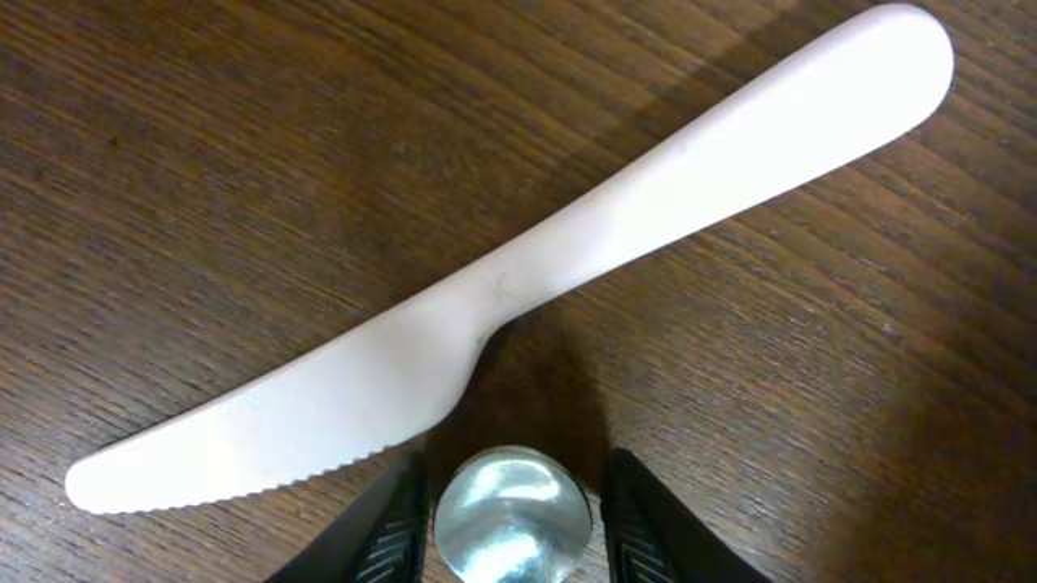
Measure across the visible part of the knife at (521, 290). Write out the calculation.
Actual size ≈ 17.4 cm
Endpoints: (140, 509), (950, 46)
Size in pixels = sqrt((950 - 140)^2 + (509 - 46)^2) = 933 px
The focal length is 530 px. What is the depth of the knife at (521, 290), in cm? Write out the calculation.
Distance from the camera = focal length * actual size / size in pixels = 530 * 17.4 / 933 = 9.9 cm
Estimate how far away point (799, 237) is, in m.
0.100
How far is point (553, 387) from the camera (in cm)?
10.1
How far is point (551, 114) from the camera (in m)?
0.098
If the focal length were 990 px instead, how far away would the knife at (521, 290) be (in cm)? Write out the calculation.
Distance from the camera = focal length * actual size / size in pixels = 990 * 17.4 / 933 = 18.5 cm
